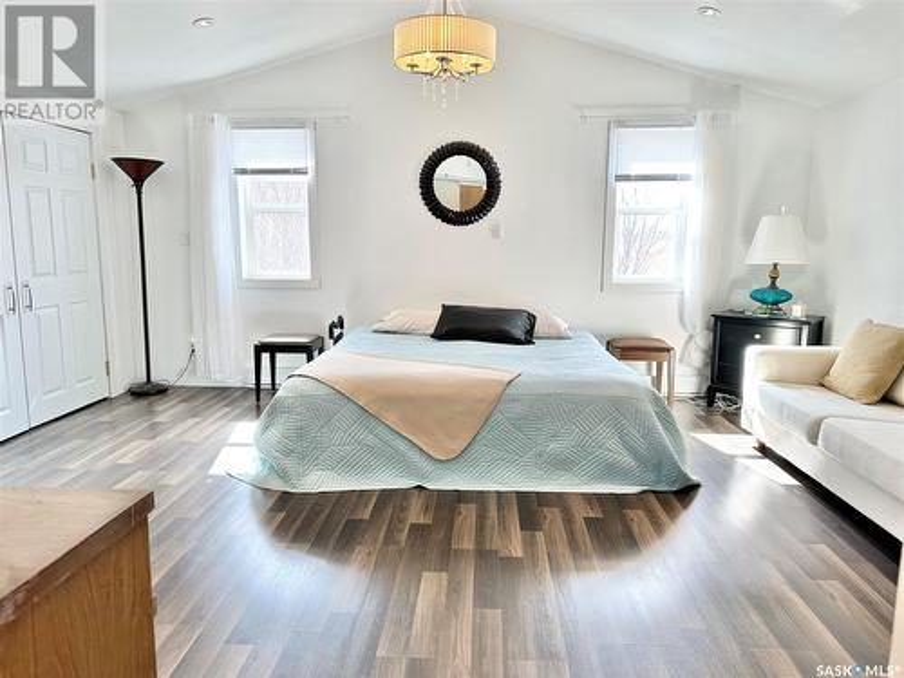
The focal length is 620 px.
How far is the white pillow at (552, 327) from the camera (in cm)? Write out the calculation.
Edges: (534, 331), (570, 331)
Physical span ≈ 26.5 cm
Span in pixels = 570 - 534 = 36 px
Distance = focal length · physical span / span in pixels = 620 · 26.5 / 36 = 456.4 cm
